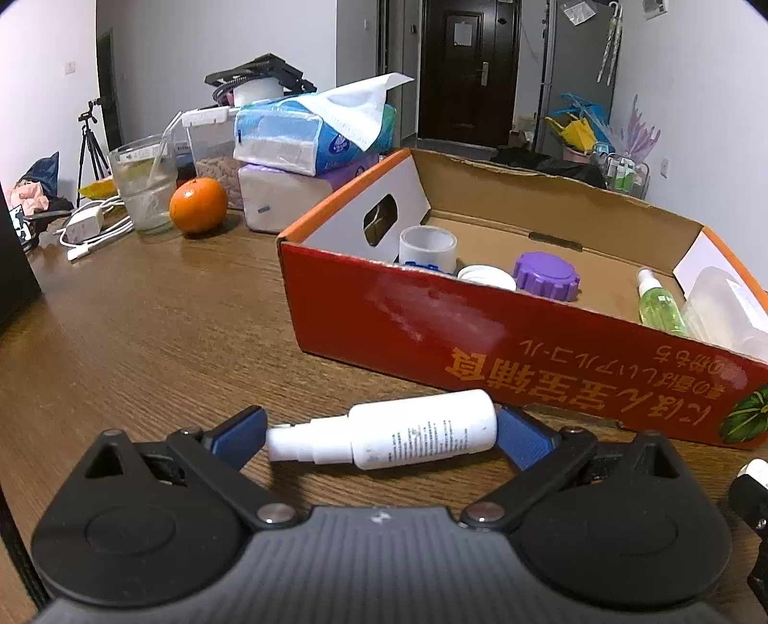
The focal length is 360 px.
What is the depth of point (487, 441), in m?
0.136
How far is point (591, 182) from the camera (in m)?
1.132
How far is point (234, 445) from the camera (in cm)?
10.9
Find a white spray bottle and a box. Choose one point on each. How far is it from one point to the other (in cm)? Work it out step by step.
White spray bottle: at (408, 430), depth ≈ 13.4 cm
Box: at (480, 336), depth ≈ 15.4 cm
Offset in the image plane ≈ 4.8 cm
Depth offset = 15.4 - 13.4 = 2.0 cm
Distance = √(offset in the image plane² + depth offset²) = √(4.8² + 2.0²) = 5.2 cm
